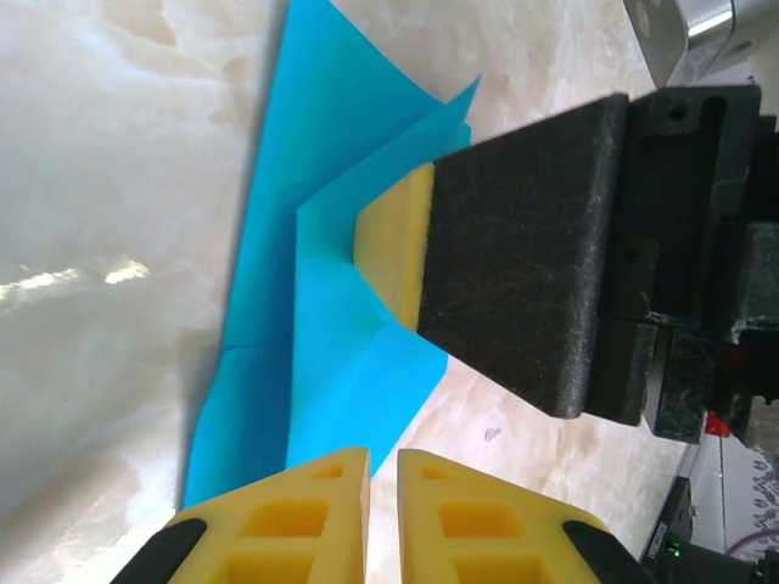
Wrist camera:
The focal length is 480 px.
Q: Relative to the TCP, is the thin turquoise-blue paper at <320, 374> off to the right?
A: No
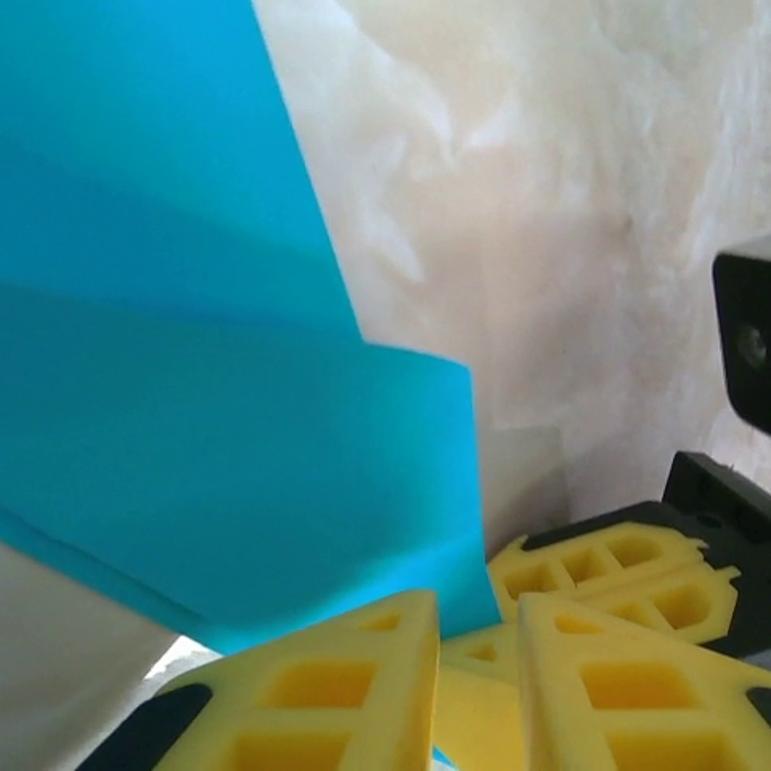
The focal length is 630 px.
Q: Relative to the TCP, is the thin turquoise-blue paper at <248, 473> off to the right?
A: No
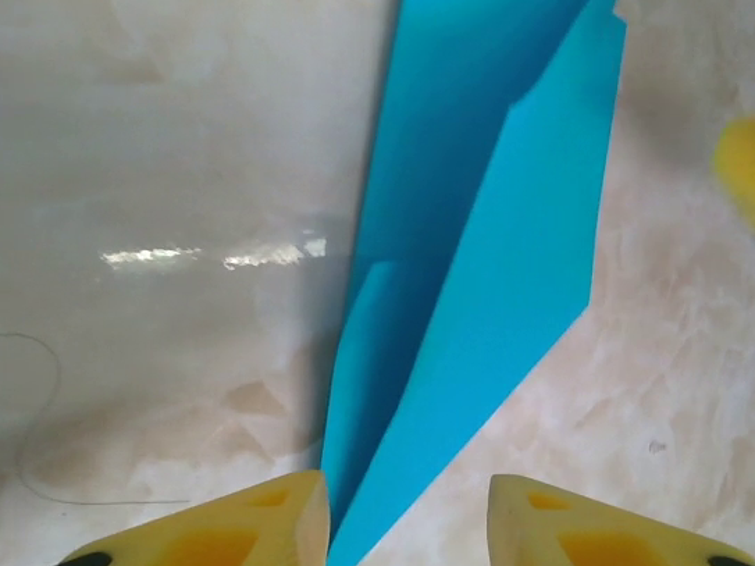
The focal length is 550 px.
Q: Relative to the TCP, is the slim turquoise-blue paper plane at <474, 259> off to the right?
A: Yes
